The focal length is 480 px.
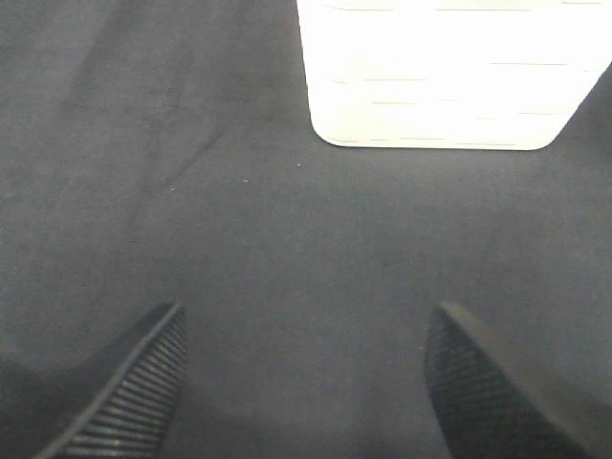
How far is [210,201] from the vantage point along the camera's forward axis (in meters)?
0.398

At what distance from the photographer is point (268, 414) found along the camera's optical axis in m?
0.307

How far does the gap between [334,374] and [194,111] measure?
10.83 inches

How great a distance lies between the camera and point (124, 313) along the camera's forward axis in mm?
346

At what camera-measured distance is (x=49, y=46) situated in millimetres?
512

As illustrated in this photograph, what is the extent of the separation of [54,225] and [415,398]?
1.002 feet

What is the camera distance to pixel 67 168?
0.421 metres

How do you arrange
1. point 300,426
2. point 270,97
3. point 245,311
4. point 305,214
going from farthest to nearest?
point 270,97, point 305,214, point 245,311, point 300,426

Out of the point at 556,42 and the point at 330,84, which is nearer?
the point at 556,42

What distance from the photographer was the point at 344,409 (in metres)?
0.307

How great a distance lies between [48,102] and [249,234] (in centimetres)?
25.3

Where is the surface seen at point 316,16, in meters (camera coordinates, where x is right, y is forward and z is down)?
(0.007, 0.314, -0.128)

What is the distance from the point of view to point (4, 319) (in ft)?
1.135

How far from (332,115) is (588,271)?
226 millimetres

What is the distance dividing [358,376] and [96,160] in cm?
29.0

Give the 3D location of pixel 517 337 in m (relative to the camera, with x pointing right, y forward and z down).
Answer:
(0.145, 0.330, 0.085)

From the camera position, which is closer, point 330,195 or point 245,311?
point 245,311

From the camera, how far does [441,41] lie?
1.042 feet

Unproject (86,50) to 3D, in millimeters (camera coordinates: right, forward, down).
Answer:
(-231, 507, -171)

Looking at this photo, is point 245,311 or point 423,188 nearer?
point 245,311

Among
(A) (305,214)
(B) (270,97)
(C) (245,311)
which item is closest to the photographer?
(C) (245,311)

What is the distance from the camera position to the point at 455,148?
0.420 m

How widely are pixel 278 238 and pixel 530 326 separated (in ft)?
0.626
